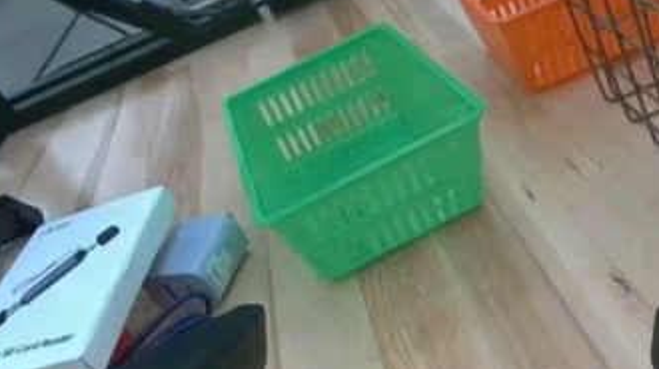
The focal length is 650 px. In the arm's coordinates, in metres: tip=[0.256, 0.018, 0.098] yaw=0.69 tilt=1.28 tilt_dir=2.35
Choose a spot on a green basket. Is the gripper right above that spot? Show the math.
Green basket: at (354, 148)
Spot straight below the gripper: below the picture
Offset right in the picture: about -0.080 m
Offset up in the picture: about 0.277 m
Picture right, in the arm's axes = (cos(yaw), sin(yaw)) = (cos(0.69), sin(0.69)) = (0.771, 0.637)
Picture up, in the arm's axes = (-sin(yaw), cos(yaw)) = (-0.637, 0.771)
Move = offset right * picture right + offset up * picture up = -0.080 * (0.771, 0.637) + 0.277 * (-0.637, 0.771) = (-0.238, 0.163) m
New position = tip + move = (0.256, 0.018) + (-0.238, 0.163) = (0.018, 0.181) m
Distance to move = sqrt((-0.238)^2 + 0.163^2) = 0.288 m
Lined up (within 0.02 m)? 0.288 >= 0.02, so no
